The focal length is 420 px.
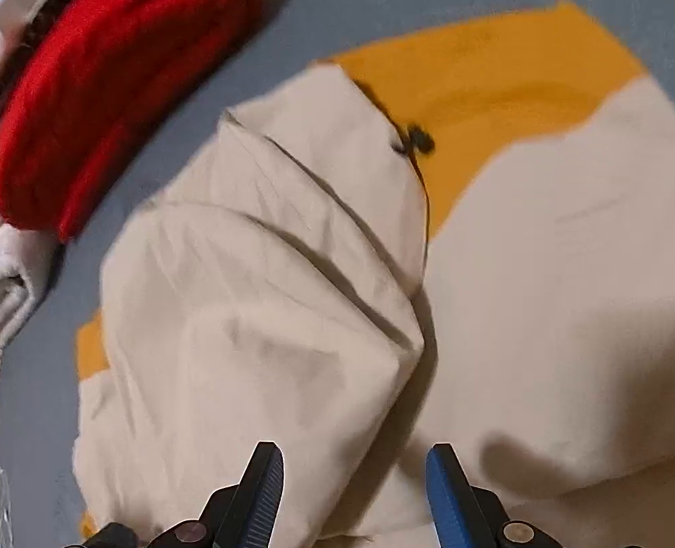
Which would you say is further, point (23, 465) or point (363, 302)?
point (23, 465)

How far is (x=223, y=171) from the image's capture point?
0.301 meters

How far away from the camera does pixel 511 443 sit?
0.498 ft

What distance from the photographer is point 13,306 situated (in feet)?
2.475

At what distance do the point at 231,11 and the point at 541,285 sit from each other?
51.0 centimetres

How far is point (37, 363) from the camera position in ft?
2.166

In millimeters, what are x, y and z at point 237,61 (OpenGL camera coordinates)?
(-136, 296, -507)

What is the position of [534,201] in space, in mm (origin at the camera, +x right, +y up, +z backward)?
(94, 38, -184)

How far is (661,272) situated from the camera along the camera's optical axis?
13.3 centimetres

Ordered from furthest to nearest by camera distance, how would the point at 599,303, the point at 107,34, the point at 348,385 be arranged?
the point at 107,34 → the point at 348,385 → the point at 599,303

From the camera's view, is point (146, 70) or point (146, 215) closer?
point (146, 215)

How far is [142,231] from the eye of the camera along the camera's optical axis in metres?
0.315

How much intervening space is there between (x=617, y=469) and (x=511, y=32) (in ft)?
0.866

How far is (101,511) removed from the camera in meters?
0.301

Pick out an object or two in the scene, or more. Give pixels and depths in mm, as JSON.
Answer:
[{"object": "red folded blanket", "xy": [121, 67], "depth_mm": 461}]

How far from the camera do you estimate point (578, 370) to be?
14.6 cm

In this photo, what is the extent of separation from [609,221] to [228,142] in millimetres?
263

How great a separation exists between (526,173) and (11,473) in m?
1.104
